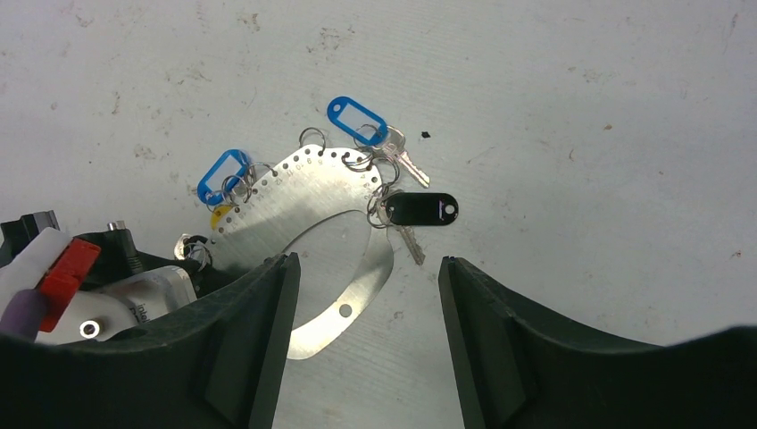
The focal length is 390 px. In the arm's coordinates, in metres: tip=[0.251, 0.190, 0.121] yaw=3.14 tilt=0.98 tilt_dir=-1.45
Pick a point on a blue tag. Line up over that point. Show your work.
Blue tag: at (348, 115)
Spot straight below the gripper: (402, 257)
Offset right in the image ≈ -0.038 m
Offset up in the image ≈ 0.103 m
Image right, in the arm's axes = (cos(yaw), sin(yaw)) = (cos(3.14), sin(3.14)) = (-1.000, 0.002)
Image up, in the arm's axes = (-sin(yaw), cos(yaw)) = (-0.002, -1.000)
Move = offset right * image right + offset up * image up = -0.038 * (-1.000, 0.002) + 0.103 * (-0.002, -1.000) = (0.038, -0.103) m
Goal = tip + move = (0.251, 0.190) + (0.038, -0.103) = (0.289, 0.087) m
Length of the move = sqrt(0.038^2 + (-0.103)^2) = 0.110 m
Lined up to begin with (within 0.02 m)? 0.110 >= 0.02, so no
